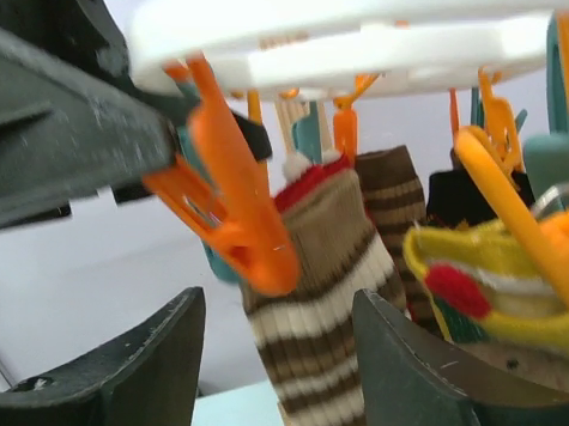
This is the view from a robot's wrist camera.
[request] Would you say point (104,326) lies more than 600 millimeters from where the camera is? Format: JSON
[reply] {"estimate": true}
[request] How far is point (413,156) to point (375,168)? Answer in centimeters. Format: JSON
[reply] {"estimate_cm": 41.1}
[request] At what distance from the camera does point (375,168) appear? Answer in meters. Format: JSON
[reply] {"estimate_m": 0.272}
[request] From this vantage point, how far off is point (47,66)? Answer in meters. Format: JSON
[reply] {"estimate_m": 0.141}
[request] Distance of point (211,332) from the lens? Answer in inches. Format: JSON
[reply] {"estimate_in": 29.5}
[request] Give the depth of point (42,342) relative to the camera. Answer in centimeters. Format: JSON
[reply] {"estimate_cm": 75.0}
